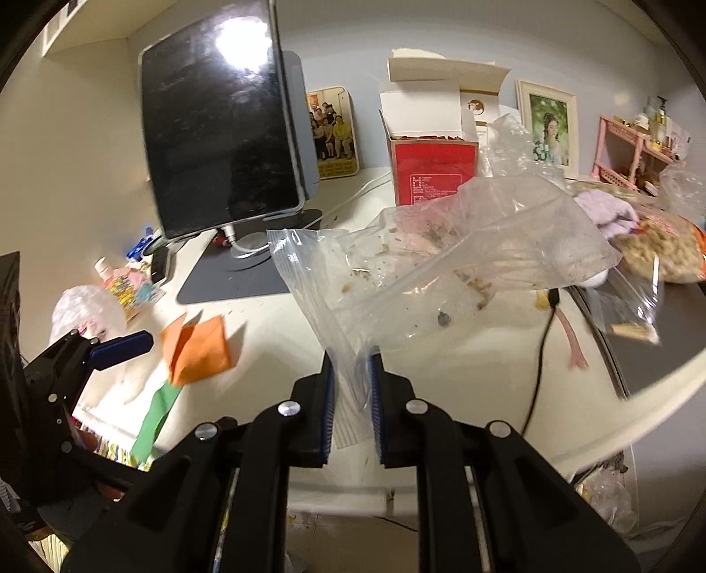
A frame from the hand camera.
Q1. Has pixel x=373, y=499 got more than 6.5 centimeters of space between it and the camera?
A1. yes

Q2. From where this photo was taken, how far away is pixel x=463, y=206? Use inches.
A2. 6.6 inches

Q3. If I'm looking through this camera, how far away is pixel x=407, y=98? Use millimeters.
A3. 271 millimeters

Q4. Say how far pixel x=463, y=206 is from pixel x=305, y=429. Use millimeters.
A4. 165 millimeters

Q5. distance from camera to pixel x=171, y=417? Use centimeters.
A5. 20.1 centimeters

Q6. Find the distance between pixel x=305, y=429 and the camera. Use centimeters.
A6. 7.0 centimeters

